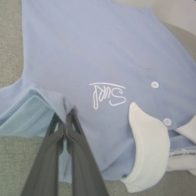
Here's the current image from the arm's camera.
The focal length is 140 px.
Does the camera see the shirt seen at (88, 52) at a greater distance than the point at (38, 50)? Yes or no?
Yes.
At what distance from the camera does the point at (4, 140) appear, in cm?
12 cm.
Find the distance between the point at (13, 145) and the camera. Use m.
0.13 m.
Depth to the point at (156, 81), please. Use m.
0.27 m.
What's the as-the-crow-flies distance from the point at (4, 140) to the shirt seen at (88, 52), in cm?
17 cm.
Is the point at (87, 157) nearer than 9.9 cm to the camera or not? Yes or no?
Yes.
